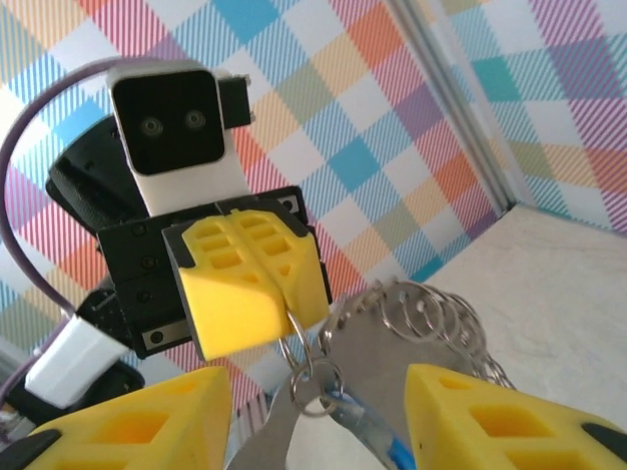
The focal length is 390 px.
Question: Which object, the blue key seen at (382, 437) or point (75, 173), has more distance to the camera?
Answer: It's point (75, 173).

Question: What's the straight distance from point (236, 109) over to the blue key seen at (382, 437)? A rough figure will do.
Answer: Straight line: 15 cm.

Question: What's the depth of point (344, 363) in this frame? A rough figure will do.
Answer: Looks like 13 cm.

Question: Which of point (466, 155) and point (236, 109) is at the greater distance from the camera?
Answer: Point (466, 155) sits farther back.

Question: Quick one: depth of point (548, 111)? A rough figure will do.
Answer: It's roughly 64 cm from the lens.

